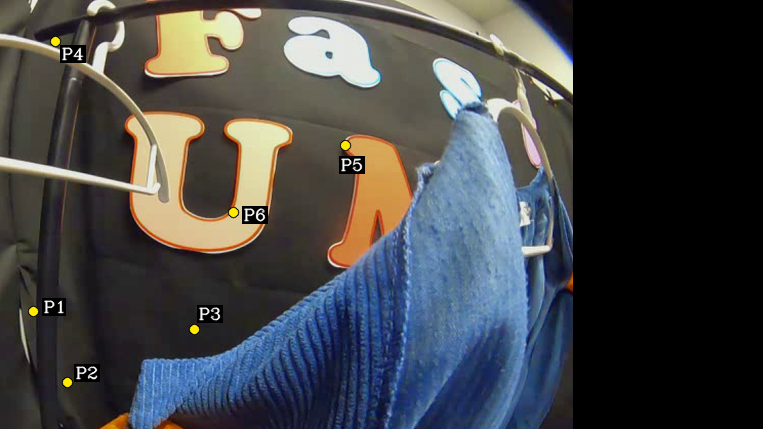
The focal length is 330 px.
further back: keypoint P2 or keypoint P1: keypoint P2
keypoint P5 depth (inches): 25.4
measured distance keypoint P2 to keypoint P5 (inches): 36.5
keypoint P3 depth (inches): 25.5
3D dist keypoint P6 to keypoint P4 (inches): 25.4
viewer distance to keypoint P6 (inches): 24.6
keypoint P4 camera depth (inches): 21.9
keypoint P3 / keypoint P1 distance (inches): 13.9
